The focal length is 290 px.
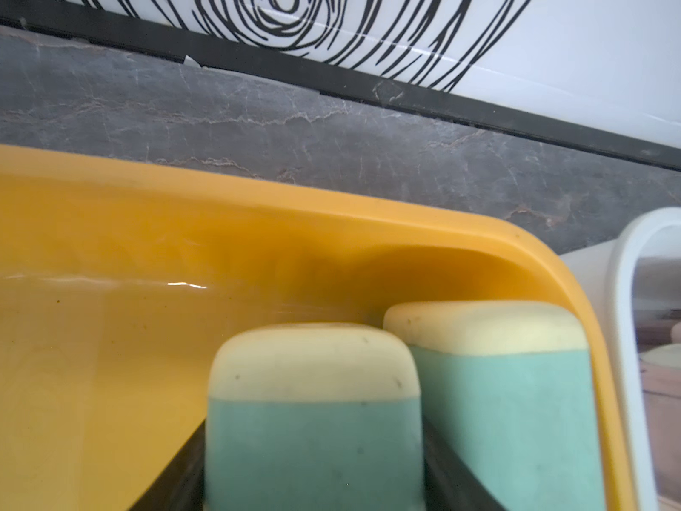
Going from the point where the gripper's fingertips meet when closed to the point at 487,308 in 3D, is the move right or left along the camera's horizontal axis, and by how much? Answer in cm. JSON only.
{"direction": "right", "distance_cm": 5.5}

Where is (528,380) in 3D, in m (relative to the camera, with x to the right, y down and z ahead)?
(0.055, 0.034, 0.090)

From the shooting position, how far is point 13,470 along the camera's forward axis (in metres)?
0.100

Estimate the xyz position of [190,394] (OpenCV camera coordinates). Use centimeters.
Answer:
(-7.0, 6.0, 12.5)

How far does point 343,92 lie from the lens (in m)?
0.211

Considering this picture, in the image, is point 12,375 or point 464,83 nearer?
point 12,375

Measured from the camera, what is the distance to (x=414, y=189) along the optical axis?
0.632ft

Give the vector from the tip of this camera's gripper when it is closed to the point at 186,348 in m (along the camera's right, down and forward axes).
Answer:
(-0.063, -0.010, 0.033)

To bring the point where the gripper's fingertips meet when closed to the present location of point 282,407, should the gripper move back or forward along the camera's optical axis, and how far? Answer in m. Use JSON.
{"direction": "back", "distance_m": 0.032}

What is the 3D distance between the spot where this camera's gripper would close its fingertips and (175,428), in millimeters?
73

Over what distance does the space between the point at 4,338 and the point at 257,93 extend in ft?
0.545

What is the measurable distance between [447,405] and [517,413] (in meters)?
0.020

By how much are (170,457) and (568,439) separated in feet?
0.488

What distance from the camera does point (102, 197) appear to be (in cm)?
7.4

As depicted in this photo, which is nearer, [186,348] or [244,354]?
[244,354]

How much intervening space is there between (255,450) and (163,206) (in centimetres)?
6.6

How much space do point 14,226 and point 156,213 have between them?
0.049 meters

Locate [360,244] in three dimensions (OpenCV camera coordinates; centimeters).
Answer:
(0.7, -0.4, 10.8)

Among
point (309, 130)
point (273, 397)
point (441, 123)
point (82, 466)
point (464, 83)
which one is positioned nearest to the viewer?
point (273, 397)

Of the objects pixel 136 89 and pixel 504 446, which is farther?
pixel 136 89

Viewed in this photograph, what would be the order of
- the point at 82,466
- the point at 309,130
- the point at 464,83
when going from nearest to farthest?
1. the point at 82,466
2. the point at 309,130
3. the point at 464,83

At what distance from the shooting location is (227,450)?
61 mm

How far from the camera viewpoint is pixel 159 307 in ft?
0.411

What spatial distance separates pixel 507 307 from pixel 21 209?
15.0cm

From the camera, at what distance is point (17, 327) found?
4.20 inches

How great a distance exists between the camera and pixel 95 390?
0.370ft

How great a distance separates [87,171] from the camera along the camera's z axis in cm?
7.0
